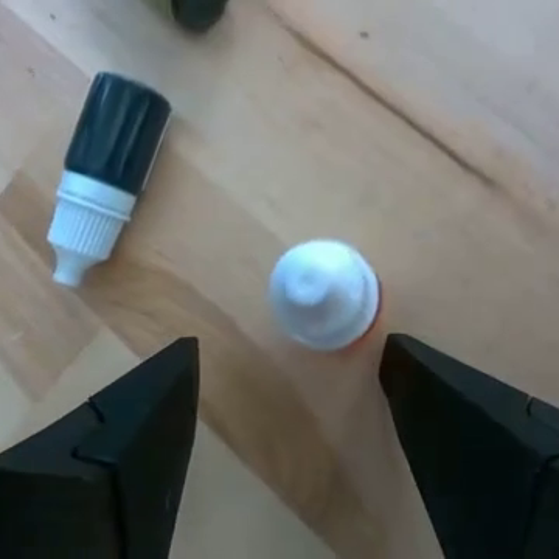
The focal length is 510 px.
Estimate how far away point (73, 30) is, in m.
0.113
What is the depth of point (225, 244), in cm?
10.4
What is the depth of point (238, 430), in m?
0.101
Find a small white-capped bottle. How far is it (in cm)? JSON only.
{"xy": [124, 117], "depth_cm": 10.2}
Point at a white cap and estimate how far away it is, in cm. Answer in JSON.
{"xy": [325, 280], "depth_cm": 8.9}
